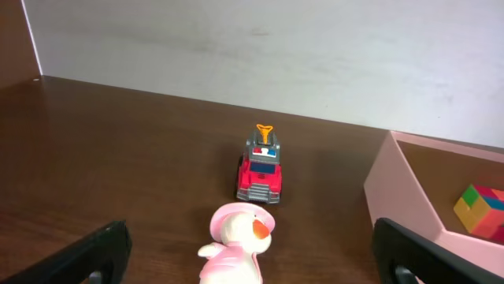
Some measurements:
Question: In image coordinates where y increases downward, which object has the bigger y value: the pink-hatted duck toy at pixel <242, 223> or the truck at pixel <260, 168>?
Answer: the pink-hatted duck toy

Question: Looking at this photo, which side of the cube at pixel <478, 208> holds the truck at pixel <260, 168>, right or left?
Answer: left

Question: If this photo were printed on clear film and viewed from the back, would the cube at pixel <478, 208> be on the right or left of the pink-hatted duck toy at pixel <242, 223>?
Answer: left

